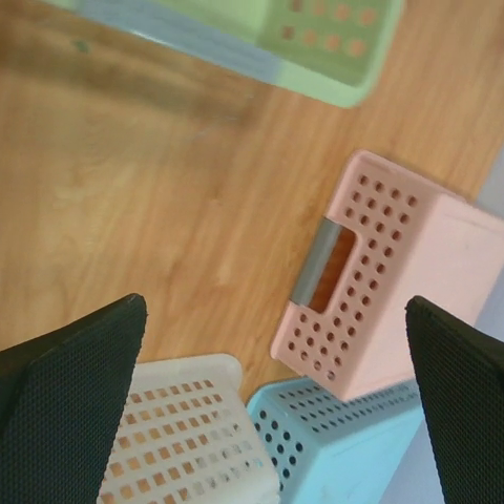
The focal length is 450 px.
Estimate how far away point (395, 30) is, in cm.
34.9
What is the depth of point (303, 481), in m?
0.40
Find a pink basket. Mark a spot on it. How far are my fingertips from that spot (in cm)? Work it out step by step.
Where the fingertips would meet: pixel (273, 308), depth ≈ 14.9 cm
Pink basket: pixel (431, 246), depth ≈ 36.3 cm
Forward = object depth - fingertip depth = 36.3 - 14.9 = 21.4 cm
Right of the fingertips ≈ 11.8 cm
Down from the fingertips ≈ -2.2 cm
Straight-line distance = sqrt(forward^2 + right^2 + down^2) = sqrt(21.4^2 + 11.8^2 + (-2.2)^2) = 24.5 cm
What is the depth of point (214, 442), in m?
0.30
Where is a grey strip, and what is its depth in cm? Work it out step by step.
Position in the image: (328, 230)
Edge pixels: (297, 304), (332, 223)
Size in the image = sqrt((332 - 297)^2 + (304 - 223)^2) = 88 px
Physical size ≈ 7.7 cm
Depth = focal length * physical size / size in the image = 450 * 7.7 / 88 = 39.4 cm
